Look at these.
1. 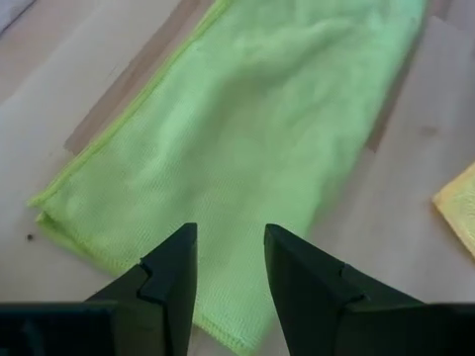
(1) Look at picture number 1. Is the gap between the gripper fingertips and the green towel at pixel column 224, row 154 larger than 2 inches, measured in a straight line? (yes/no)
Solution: yes
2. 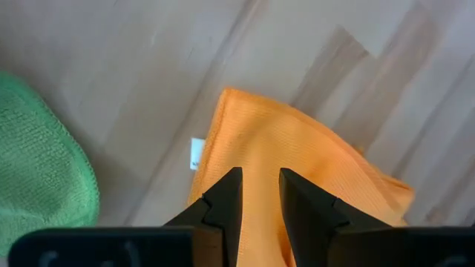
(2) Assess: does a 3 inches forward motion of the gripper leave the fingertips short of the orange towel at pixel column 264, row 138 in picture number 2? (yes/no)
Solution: no
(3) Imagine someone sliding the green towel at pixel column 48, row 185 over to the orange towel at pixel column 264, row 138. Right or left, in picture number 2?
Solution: right
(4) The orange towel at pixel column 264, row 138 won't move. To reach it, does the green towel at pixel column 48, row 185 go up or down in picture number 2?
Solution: up
